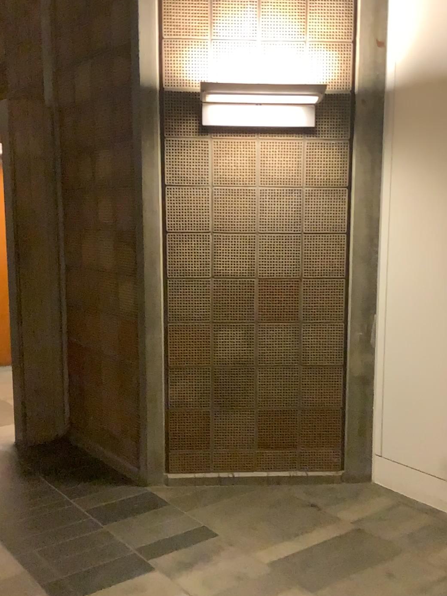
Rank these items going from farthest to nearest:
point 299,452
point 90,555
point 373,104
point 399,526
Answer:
1. point 299,452
2. point 373,104
3. point 399,526
4. point 90,555

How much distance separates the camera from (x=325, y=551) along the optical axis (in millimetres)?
3092

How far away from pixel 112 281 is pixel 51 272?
70cm

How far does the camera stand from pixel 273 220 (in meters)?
3.79

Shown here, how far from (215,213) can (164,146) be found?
0.45 m

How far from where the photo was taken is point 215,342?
3868mm

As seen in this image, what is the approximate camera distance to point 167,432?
3932 millimetres

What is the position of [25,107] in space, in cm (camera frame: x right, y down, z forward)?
(-128, -123, 453)

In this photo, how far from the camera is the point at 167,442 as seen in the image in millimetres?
3940

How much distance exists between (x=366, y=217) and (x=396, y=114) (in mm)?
564

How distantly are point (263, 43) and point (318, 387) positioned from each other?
6.29 ft

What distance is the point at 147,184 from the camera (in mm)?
3729

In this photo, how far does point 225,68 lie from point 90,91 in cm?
102

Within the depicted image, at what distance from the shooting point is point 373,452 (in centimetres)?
391

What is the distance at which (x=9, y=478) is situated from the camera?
4029 mm

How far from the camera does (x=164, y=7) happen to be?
363 cm

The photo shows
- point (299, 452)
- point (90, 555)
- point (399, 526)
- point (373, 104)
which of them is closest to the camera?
point (90, 555)

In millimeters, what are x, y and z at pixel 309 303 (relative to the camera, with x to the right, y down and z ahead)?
(484, 34, 3846)

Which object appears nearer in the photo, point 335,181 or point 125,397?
point 335,181

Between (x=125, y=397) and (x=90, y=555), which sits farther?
(x=125, y=397)

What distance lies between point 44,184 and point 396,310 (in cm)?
241

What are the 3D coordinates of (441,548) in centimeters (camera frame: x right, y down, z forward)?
(101, 116, 310)

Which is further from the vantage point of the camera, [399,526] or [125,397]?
[125,397]
